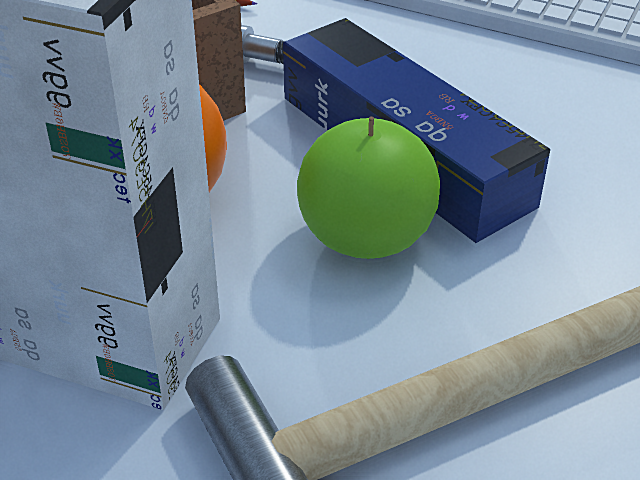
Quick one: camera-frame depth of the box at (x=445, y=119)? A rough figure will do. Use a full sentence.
The box at (x=445, y=119) is at a depth of 554 millimetres.

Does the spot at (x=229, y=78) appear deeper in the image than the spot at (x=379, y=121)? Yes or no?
Yes.

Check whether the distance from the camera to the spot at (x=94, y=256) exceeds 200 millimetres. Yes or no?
Yes.

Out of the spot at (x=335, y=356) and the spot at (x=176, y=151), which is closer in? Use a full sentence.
Depth-wise, of the spot at (x=335, y=356) and the spot at (x=176, y=151), the nearer is the spot at (x=176, y=151).

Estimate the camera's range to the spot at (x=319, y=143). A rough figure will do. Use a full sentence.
The spot at (x=319, y=143) sits 508 millimetres from the camera.

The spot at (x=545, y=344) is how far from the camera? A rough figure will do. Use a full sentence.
The spot at (x=545, y=344) has a depth from the camera of 453 millimetres.

